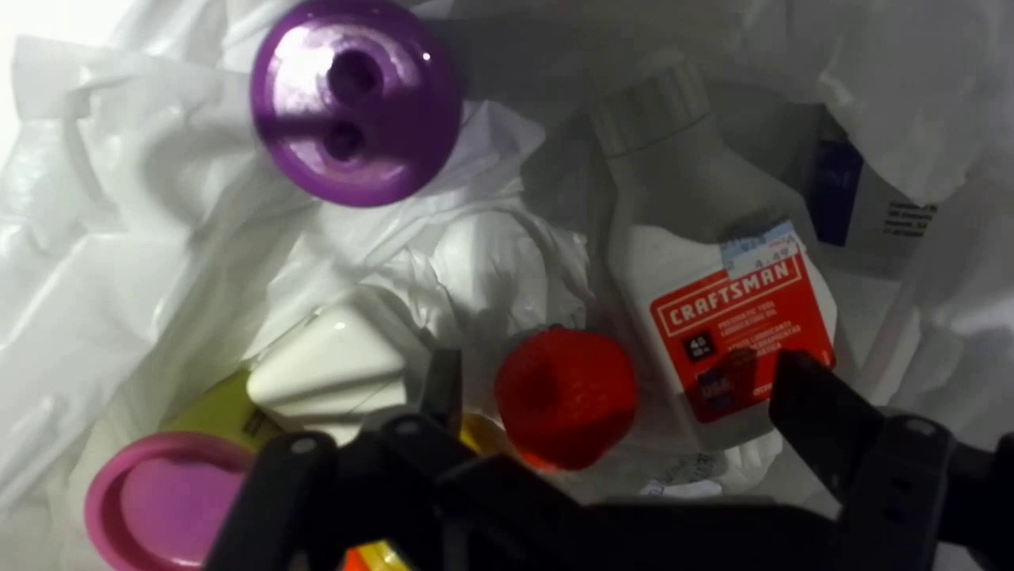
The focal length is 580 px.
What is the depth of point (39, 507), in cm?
16.4
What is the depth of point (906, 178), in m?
0.11
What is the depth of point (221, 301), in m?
0.18
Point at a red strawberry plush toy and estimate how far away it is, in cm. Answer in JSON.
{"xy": [566, 400], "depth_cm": 17.0}
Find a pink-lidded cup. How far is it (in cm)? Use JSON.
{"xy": [170, 503], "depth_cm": 15.6}
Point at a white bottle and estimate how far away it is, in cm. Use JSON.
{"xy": [713, 190], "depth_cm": 15.9}
